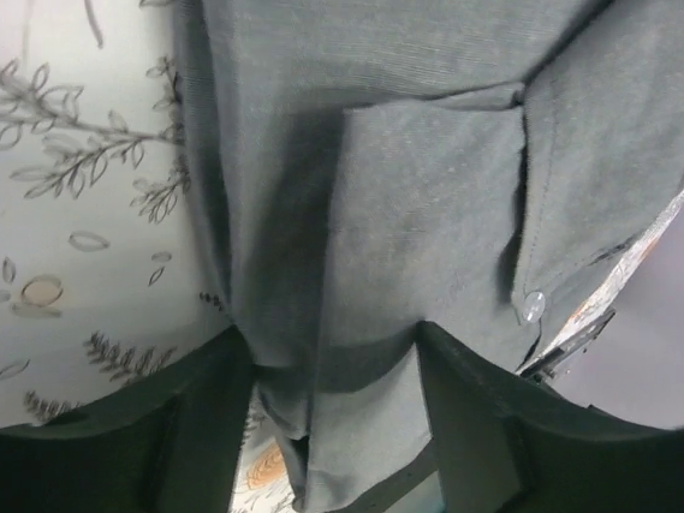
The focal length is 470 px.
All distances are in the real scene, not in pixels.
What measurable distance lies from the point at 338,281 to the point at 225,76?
48 millimetres

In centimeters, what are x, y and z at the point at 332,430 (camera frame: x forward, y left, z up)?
(14.2, 0.3, -5.3)

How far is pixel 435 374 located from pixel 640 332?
0.757 metres

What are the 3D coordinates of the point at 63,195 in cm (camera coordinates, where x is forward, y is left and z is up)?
(9.0, 5.3, 1.2)

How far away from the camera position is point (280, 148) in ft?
0.307

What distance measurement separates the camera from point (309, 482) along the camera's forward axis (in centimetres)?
15.8

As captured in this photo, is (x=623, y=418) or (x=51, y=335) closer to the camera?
(x=51, y=335)

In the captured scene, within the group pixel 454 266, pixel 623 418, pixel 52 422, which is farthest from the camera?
pixel 623 418

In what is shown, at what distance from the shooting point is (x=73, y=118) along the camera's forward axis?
0.274 ft

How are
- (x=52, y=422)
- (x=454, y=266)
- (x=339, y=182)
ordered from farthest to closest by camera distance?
1. (x=454, y=266)
2. (x=339, y=182)
3. (x=52, y=422)

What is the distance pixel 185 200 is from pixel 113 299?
2.9cm

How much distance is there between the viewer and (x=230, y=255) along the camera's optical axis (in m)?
0.109

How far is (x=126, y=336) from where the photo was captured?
12.0 cm

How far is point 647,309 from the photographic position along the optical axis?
2.343ft

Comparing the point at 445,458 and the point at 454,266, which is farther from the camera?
the point at 454,266

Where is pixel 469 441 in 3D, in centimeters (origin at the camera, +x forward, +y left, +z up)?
(8.9, -2.4, -3.6)

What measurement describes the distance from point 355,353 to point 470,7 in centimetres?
8.5

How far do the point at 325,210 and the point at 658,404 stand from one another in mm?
836

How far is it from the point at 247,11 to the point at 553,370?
0.684 meters

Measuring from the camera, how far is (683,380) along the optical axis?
2.288ft

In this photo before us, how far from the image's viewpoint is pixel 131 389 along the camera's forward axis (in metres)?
0.087

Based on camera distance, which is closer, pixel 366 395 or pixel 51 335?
pixel 51 335

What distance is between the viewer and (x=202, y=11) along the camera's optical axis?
3.34 inches
